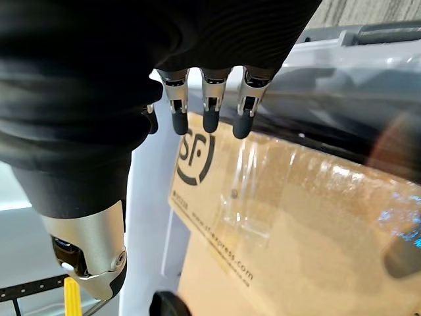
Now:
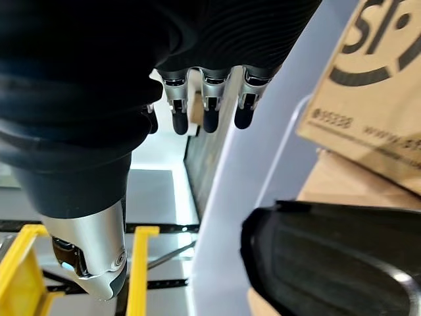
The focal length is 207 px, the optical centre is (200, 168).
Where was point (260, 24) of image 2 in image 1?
on the gripper
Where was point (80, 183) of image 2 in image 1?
on the gripper
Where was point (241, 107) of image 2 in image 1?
on the gripper
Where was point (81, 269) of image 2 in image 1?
on the gripper
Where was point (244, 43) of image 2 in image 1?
on the gripper
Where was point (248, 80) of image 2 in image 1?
on the gripper
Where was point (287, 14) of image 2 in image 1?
on the gripper
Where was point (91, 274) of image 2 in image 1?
on the gripper
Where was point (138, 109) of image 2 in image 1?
on the gripper
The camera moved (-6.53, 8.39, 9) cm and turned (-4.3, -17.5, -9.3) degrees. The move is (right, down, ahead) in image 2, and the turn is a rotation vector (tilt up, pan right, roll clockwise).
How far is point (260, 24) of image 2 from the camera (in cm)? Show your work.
In image 1: it moves with the camera, so can't triangulate
Depth ≈ 6.9 cm
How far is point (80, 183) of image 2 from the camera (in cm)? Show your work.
In image 1: it moves with the camera, so can't triangulate
Depth ≈ 6.2 cm
